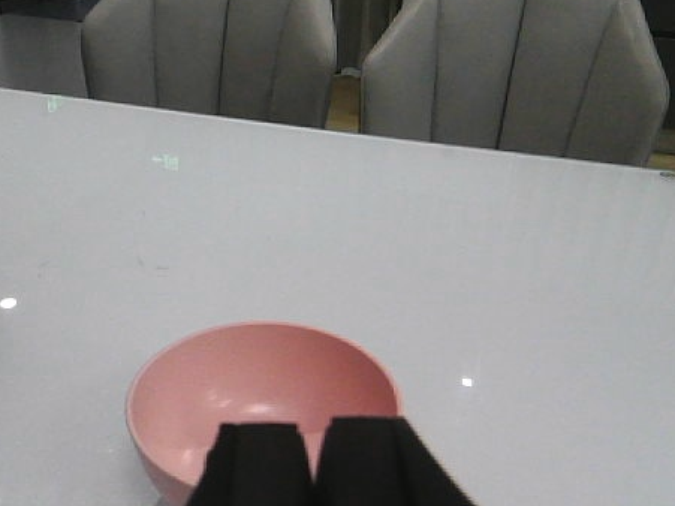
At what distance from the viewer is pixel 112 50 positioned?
1361mm

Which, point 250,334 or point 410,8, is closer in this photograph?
point 250,334

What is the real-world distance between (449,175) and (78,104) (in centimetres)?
48.5

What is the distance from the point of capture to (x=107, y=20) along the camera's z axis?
1.346 m

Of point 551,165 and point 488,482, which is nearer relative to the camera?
point 488,482

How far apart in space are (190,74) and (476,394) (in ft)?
3.679

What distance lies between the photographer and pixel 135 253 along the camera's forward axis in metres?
0.599

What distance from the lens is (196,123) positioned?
2.967ft

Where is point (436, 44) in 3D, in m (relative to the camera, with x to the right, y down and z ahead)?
(0.167, -0.354, 1.279)

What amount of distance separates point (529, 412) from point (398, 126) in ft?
2.867

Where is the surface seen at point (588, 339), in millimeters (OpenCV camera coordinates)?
(179, 62, 538)

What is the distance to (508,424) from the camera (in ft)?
1.463

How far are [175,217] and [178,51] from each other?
847 mm

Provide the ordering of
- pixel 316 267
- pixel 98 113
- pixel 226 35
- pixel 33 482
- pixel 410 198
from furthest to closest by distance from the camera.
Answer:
pixel 226 35
pixel 98 113
pixel 410 198
pixel 316 267
pixel 33 482

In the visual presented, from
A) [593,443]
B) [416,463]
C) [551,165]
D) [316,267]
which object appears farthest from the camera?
[551,165]

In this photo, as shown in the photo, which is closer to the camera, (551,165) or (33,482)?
(33,482)

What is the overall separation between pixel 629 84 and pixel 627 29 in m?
0.091

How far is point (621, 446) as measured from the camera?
436 millimetres

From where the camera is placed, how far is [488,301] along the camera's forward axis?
1.880ft

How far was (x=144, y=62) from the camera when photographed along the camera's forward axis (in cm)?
140.1

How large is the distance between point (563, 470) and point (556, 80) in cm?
97.1

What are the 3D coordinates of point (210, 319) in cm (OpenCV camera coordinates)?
(-9.1, 4.8, 52.2)

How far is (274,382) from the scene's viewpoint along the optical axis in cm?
41.0
